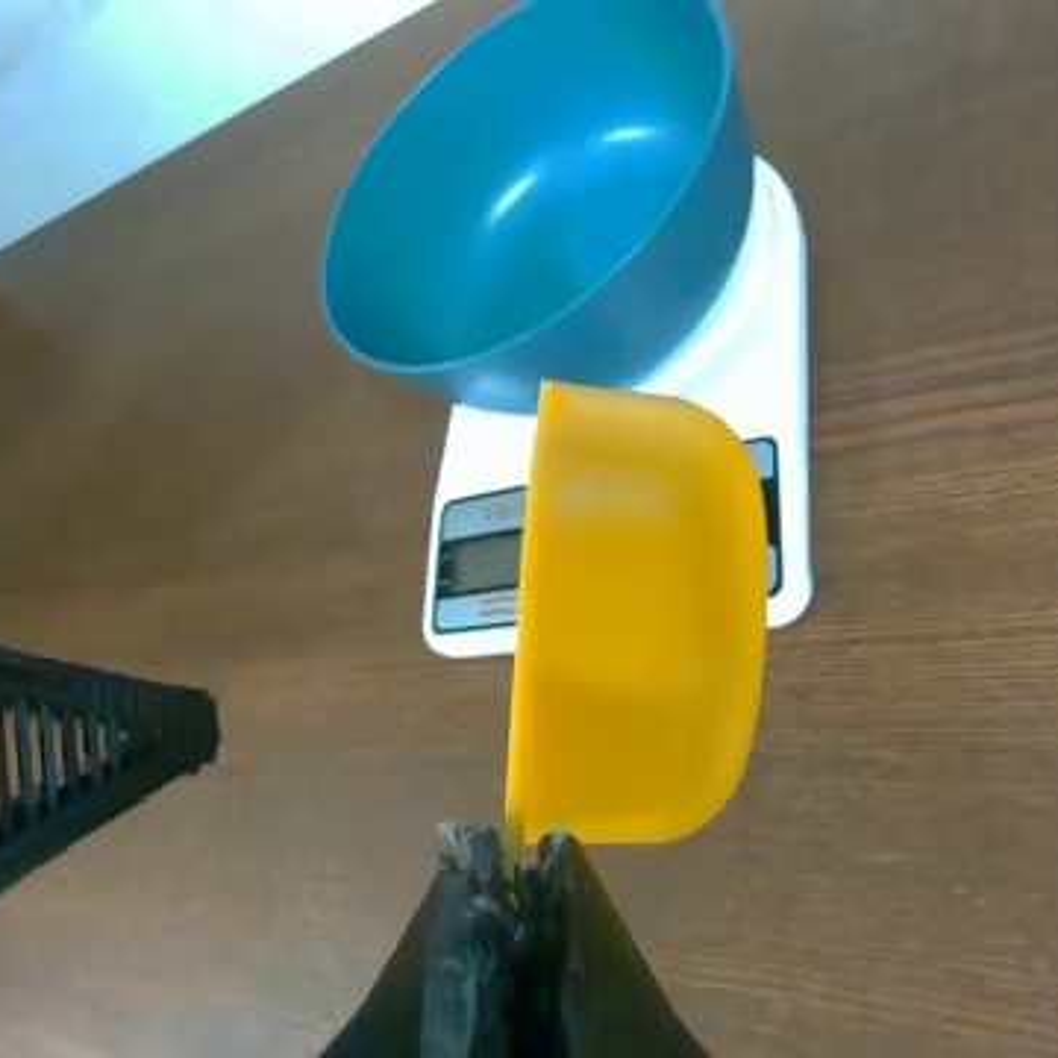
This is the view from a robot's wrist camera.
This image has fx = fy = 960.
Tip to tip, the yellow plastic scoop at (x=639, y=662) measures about 5.1cm.
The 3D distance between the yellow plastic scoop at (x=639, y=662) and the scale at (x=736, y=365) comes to 25.3cm.
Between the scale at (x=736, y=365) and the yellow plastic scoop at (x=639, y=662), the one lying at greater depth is the scale.
